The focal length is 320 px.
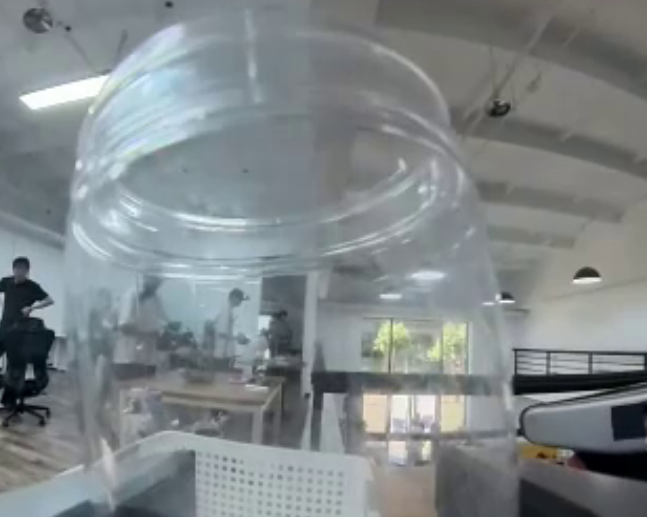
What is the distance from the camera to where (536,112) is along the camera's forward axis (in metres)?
3.223

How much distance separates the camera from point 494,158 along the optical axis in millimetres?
4137

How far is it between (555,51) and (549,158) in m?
2.100

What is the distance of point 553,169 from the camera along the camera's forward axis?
4128 mm

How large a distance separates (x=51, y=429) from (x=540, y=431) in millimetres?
3774

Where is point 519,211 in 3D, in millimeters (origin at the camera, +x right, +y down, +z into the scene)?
(3534, -923, 5258)

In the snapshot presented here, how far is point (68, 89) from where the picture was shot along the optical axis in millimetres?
1833

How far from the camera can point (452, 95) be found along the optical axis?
3.180 metres

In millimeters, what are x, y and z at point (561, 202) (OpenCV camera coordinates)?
(4172, -1077, 4869)

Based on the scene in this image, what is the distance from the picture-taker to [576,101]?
2.904 m

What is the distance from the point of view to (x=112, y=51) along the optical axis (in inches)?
94.41

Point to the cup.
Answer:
[269,274]

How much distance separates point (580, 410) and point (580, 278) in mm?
6260

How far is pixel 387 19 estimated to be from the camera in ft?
7.220

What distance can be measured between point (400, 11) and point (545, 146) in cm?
265.8
